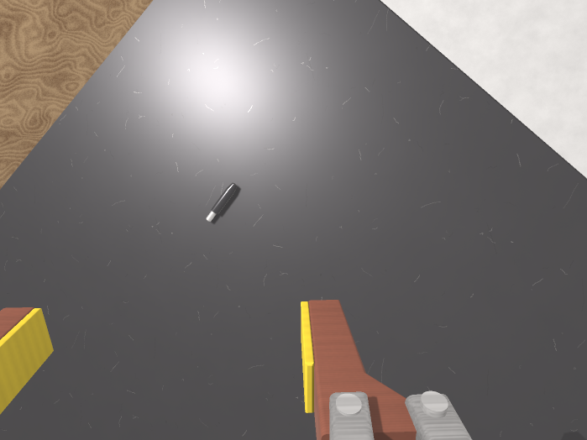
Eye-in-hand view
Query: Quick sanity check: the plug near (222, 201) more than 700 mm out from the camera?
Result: No.
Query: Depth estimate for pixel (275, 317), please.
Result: 359 mm.
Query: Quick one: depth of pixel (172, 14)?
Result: 387 mm.
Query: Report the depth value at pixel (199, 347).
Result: 378 mm.
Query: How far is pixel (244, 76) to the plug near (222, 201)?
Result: 122 mm.
